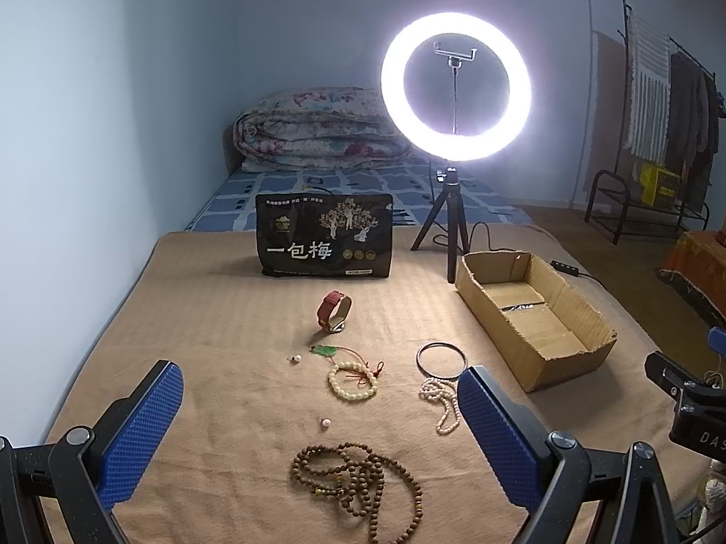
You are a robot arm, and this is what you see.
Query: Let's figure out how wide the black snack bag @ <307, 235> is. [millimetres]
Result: 143 mm.
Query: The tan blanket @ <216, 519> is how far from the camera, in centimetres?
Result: 24.5 cm.
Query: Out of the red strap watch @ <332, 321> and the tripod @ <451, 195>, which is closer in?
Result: The red strap watch.
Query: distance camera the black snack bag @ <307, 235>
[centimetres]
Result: 58.4 cm.
